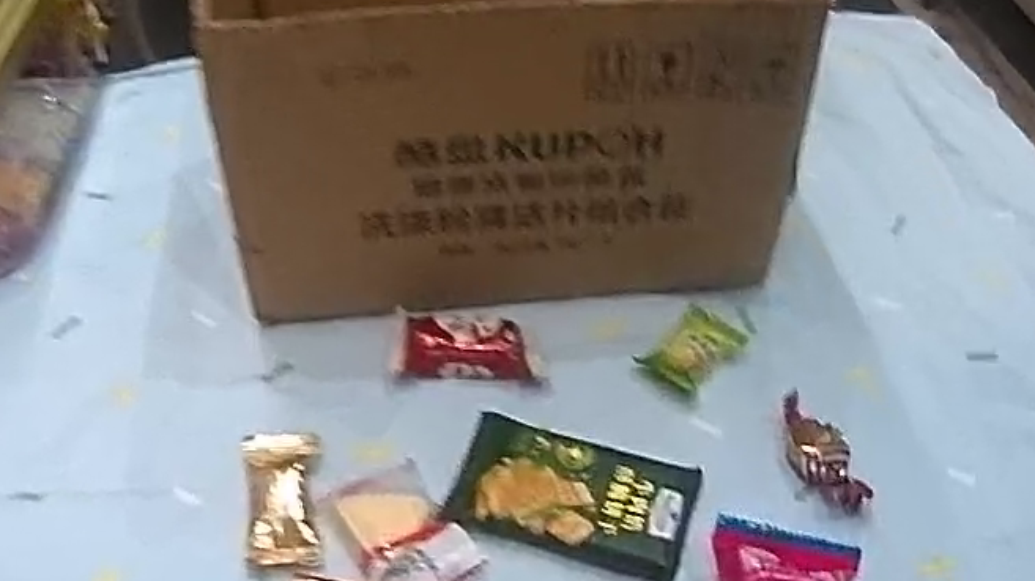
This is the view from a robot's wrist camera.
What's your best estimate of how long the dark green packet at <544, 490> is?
8.7 centimeters.
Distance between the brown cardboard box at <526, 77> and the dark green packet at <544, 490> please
14.9 centimeters.
